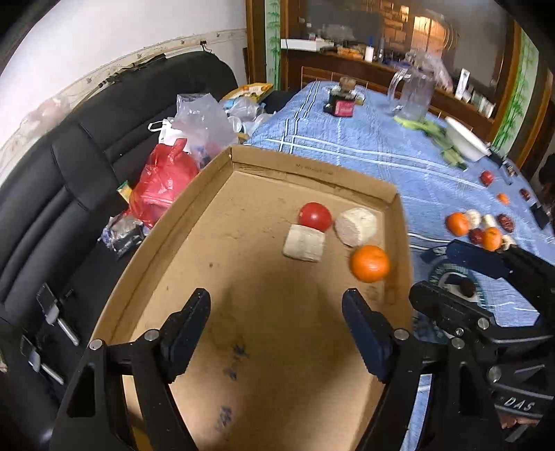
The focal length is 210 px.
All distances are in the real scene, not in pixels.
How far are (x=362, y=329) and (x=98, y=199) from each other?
0.883 metres

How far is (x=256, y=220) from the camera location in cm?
20.9

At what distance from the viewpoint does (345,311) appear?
10.4 cm

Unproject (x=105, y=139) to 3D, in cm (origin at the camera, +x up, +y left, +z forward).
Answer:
(36.5, 66.3, 56.4)

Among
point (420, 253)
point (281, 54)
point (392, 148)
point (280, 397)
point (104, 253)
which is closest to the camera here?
point (280, 397)

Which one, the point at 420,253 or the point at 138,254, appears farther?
the point at 420,253

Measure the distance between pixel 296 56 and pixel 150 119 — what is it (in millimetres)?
838

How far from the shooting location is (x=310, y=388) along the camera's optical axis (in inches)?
4.73

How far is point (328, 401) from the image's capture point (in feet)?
0.373

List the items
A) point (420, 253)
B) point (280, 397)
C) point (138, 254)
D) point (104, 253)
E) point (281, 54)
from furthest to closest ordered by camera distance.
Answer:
point (281, 54), point (104, 253), point (420, 253), point (138, 254), point (280, 397)

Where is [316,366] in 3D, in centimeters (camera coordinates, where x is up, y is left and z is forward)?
(-9.6, -2.9, 13.0)

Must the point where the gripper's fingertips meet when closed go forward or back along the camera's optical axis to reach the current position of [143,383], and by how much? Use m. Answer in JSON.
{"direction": "back", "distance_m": 0.086}

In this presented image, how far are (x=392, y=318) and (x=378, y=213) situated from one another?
130 millimetres

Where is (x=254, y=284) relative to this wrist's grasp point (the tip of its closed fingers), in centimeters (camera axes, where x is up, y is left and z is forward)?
(-0.6, 1.8, 3.7)

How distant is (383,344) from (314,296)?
100 mm

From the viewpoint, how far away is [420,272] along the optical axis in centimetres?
18.6

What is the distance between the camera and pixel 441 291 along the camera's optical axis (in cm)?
8.2

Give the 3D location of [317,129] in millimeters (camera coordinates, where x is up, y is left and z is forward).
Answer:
(166, -65, 309)

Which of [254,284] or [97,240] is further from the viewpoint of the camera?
[97,240]

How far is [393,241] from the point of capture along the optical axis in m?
0.191

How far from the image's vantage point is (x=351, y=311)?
0.317 ft

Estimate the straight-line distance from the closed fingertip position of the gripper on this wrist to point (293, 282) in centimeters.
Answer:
4.3

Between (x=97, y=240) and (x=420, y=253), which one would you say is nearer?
(x=420, y=253)

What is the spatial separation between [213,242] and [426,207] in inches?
10.78

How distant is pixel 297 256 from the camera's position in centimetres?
17.2

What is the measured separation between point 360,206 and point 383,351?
0.195 m

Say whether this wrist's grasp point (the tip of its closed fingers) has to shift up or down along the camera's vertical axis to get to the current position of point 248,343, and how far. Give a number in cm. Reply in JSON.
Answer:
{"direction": "down", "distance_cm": 4.4}
